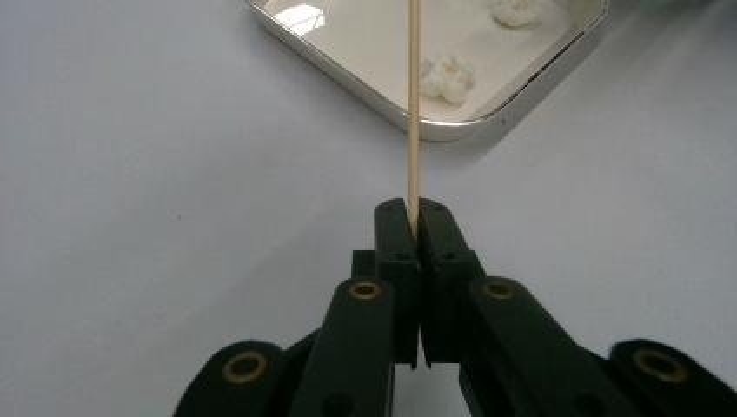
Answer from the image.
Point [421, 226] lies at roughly 90 mm from the camera.
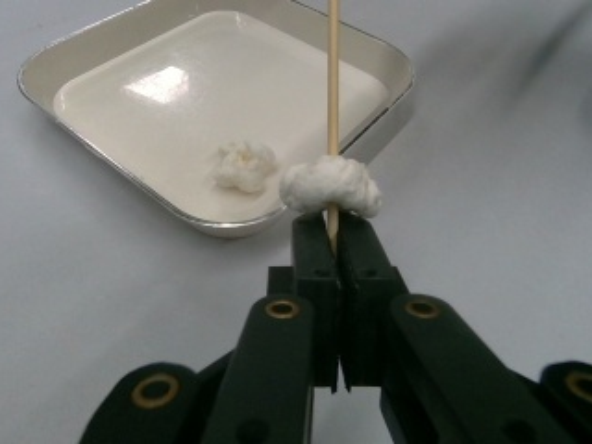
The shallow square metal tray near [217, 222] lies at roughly 141 mm from the camera.
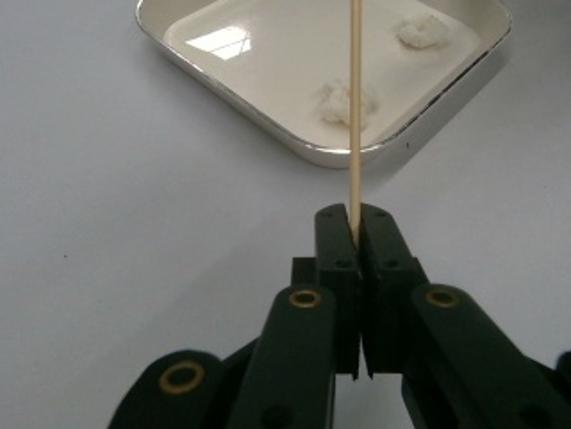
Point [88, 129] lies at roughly 176 mm from the camera.
